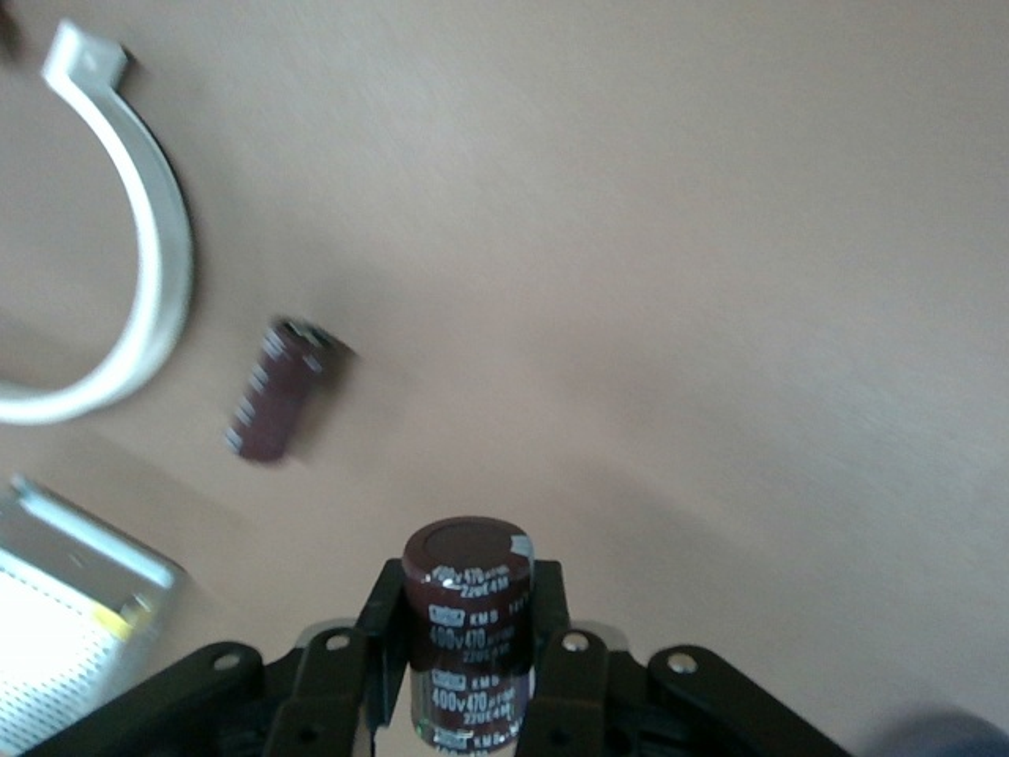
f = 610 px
Edge to edge, the dark electrolytic capacitor seen at (x=295, y=354) spans 0.025 m.
The depth at the dark electrolytic capacitor seen at (x=295, y=354) is 0.256 m.
The white curved bracket seen at (x=85, y=63) and the dark electrolytic capacitor seen at (x=295, y=354) sit about 0.143 m from each other.
The maximum extent of the dark electrolytic capacitor seen at (x=295, y=354) is roughly 0.065 m.
